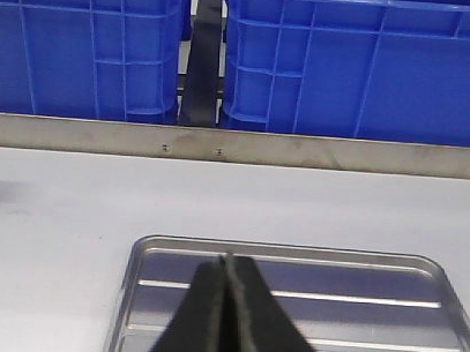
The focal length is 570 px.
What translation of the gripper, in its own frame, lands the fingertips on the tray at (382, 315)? Move the gripper 0.110 meters to the right, 0.175 meters down and 0.230 meters forward.
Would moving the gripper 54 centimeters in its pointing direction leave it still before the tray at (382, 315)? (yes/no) No
